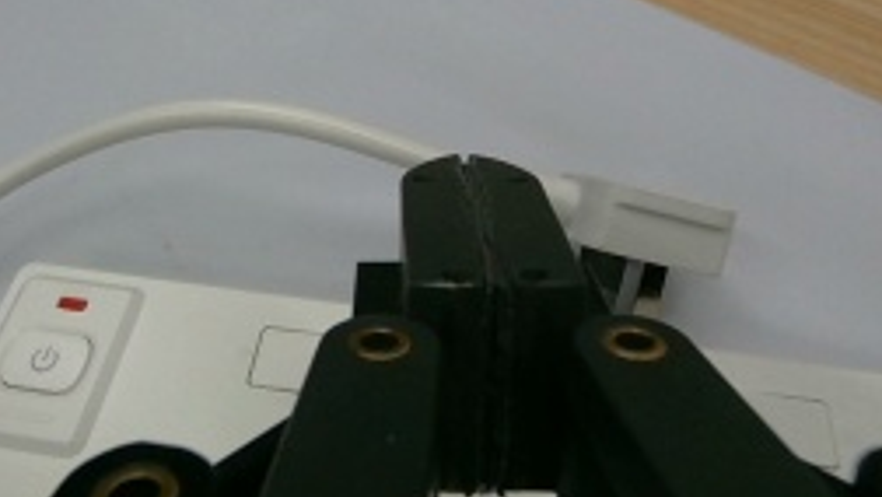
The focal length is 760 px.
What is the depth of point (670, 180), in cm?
22.1
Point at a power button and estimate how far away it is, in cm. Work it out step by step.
Location: (47, 355)
Edge pixels: (6, 356), (82, 367)
Size in the image = √((82 − 6)² + (367 − 356)²) = 77 px
True size ≈ 1.7 cm
Distance = focal length × true size / size in the image = 760 × 1.7 / 77 = 16.8 cm
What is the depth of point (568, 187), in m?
0.18
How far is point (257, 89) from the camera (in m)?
0.25
